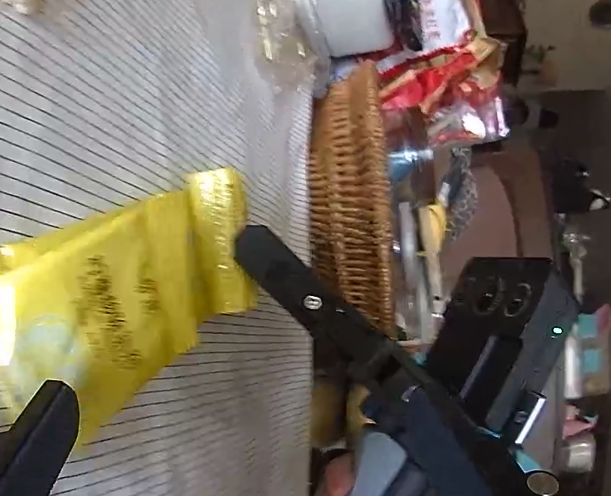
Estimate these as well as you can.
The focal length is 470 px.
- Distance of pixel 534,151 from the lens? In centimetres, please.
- around 196.3 centimetres
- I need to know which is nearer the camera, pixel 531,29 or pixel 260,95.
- pixel 260,95
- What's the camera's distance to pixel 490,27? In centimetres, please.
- around 218.2 centimetres
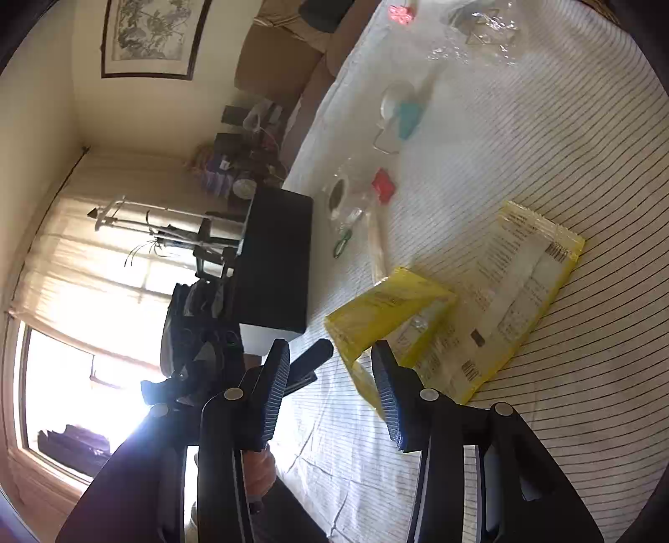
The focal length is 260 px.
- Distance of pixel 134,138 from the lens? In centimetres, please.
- around 169.7 centimetres
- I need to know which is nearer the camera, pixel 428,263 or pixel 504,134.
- pixel 504,134
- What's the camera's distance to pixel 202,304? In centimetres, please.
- around 127.9 centimetres
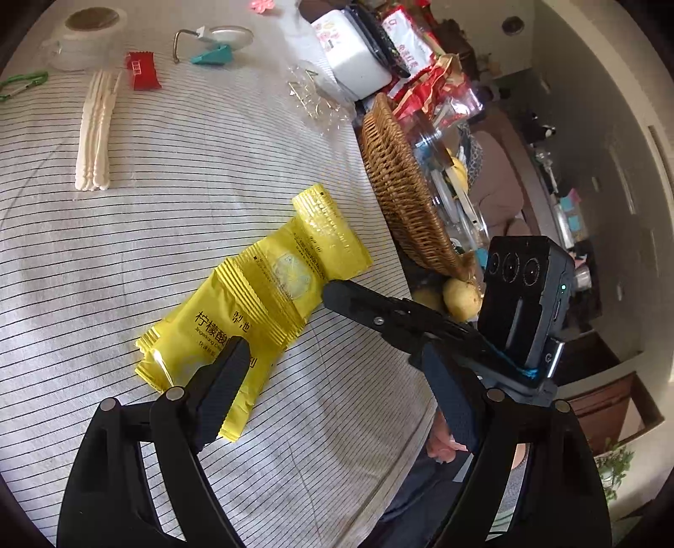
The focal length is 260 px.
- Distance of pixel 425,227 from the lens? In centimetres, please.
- around 29.8 centimetres
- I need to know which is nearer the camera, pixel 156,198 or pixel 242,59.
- pixel 156,198
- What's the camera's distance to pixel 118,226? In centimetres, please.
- around 8.8 centimetres
